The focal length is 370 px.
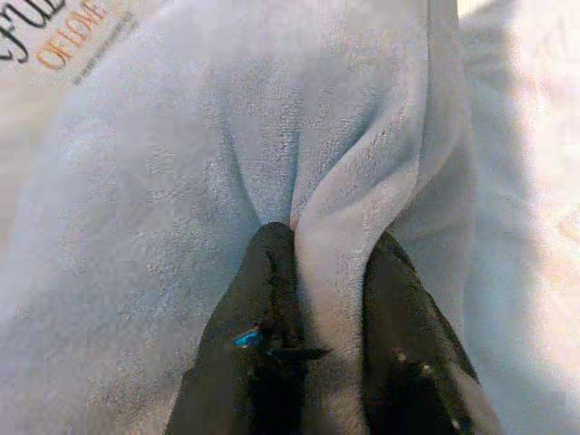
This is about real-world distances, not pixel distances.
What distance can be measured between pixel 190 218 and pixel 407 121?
0.062 metres

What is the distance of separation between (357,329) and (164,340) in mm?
44

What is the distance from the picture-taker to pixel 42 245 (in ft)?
0.307

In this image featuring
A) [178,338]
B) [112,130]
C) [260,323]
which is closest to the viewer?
[260,323]

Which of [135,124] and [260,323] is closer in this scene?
[260,323]

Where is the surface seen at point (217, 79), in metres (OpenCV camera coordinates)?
(-0.021, -0.040, 0.108)

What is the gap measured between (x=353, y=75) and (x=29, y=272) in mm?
96

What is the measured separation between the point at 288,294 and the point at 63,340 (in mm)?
52

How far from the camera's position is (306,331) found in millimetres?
71

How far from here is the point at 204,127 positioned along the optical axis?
0.106 metres

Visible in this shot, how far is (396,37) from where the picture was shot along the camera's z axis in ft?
0.339

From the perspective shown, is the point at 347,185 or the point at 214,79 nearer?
the point at 347,185

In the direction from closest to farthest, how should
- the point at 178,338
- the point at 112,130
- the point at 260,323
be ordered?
1. the point at 260,323
2. the point at 178,338
3. the point at 112,130

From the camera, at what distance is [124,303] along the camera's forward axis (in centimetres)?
8.6

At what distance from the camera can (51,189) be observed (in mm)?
102

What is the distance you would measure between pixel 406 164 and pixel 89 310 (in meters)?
0.083

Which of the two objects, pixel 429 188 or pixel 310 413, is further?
pixel 429 188

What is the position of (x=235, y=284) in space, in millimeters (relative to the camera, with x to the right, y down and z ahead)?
(-11, 14, 75)

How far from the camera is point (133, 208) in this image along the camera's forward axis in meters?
0.097

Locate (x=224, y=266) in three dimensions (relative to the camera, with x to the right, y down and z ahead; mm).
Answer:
(-17, 13, 97)

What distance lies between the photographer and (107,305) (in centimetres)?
8.5

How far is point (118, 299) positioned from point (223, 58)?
7.3 centimetres

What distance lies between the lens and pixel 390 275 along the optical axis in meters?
0.071
